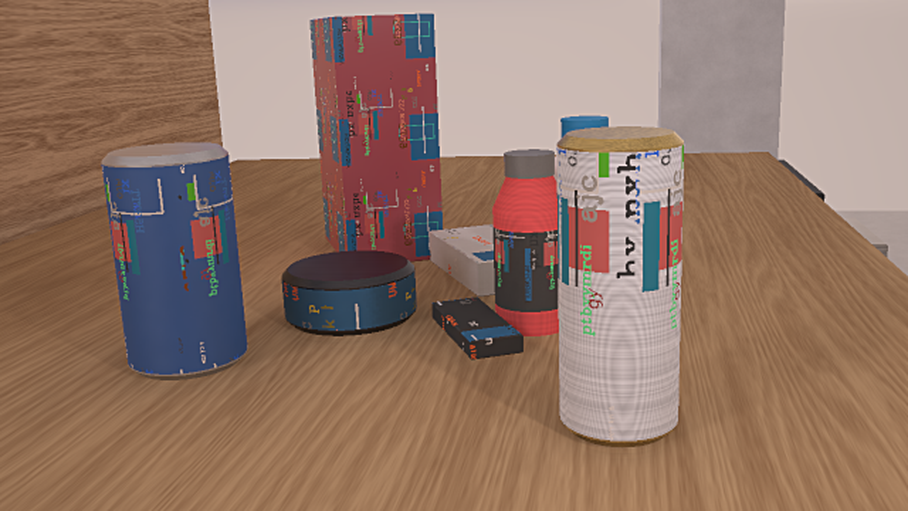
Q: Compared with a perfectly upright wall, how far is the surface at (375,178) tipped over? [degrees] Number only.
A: 0
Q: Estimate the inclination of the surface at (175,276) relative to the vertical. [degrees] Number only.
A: 0
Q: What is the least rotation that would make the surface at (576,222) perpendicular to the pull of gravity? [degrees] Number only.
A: 90
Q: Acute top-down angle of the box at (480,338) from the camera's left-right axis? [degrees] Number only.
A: 73
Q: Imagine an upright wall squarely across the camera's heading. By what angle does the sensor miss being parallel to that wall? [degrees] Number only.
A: 14
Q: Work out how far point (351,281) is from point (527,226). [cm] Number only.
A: 11.1
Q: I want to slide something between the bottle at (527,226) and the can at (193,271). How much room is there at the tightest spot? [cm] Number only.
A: 14.9
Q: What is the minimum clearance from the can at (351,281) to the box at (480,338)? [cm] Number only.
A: 1.2
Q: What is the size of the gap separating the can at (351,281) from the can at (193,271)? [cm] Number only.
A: 3.7
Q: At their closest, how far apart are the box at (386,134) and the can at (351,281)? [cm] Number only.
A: 8.2
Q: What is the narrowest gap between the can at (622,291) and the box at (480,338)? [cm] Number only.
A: 8.0
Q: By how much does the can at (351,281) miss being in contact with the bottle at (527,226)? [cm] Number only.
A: 5.4
